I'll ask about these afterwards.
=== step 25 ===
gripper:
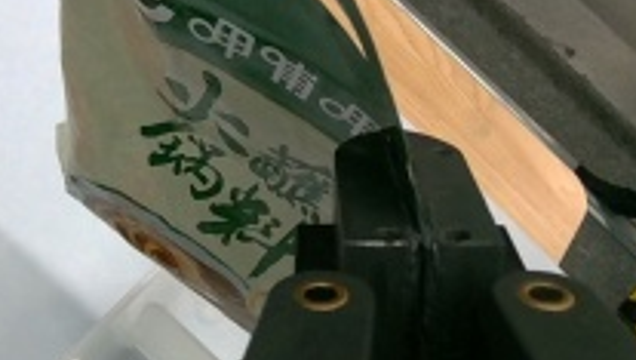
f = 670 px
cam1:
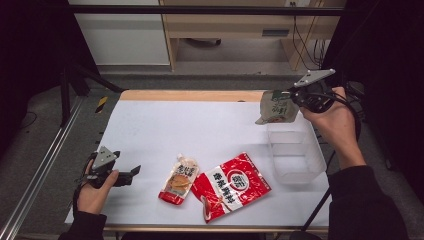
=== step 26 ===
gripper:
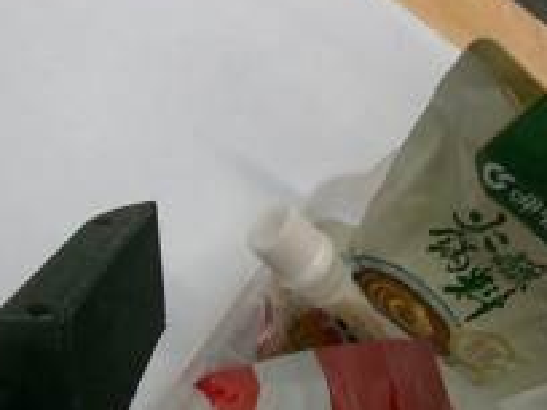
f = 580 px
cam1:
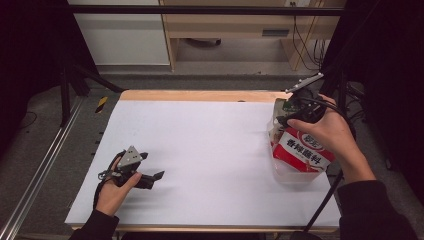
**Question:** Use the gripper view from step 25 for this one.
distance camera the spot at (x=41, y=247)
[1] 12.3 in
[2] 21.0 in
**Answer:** [1]

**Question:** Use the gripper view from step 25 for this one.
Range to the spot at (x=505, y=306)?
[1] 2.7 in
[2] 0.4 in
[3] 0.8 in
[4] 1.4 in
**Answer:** [1]

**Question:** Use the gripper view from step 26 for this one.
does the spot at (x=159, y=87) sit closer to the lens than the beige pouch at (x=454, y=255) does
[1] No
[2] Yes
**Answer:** [1]

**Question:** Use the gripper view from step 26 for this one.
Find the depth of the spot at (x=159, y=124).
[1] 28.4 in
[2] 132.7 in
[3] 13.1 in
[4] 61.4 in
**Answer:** [3]

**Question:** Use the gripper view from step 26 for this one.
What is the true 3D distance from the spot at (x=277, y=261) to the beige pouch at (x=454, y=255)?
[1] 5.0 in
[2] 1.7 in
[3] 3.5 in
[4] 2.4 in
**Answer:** [1]

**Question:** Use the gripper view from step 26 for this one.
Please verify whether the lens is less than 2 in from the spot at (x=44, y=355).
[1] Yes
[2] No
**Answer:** [2]

